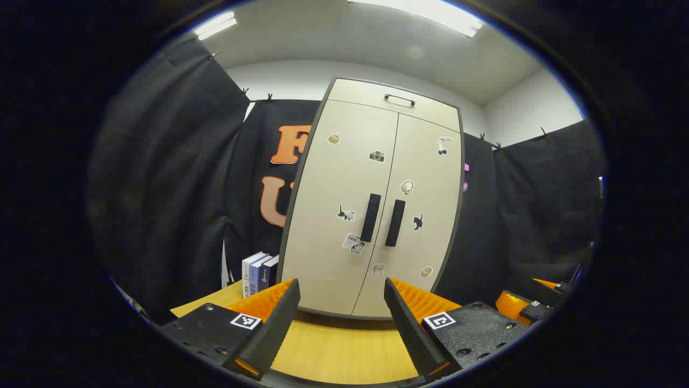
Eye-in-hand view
The spot at pixel 271,295 is at a depth of 10.4 cm.
The depth of the shoe cabinet @ 371,205 is 46.6 cm.
Along the camera's viewing axis, the spot at pixel 239,126 is 102.9 cm out.
As far as I can tell, the spot at pixel 256,305 is 8.4 cm from the camera.
For the spot at pixel 297,200 versus the spot at pixel 252,144, closer to the camera is the spot at pixel 297,200.
The camera sees the spot at pixel 378,216 at a depth of 49.6 cm.
As the crow flies, the shoe cabinet @ 371,205 to the spot at pixel 316,293 is 38.6 cm.
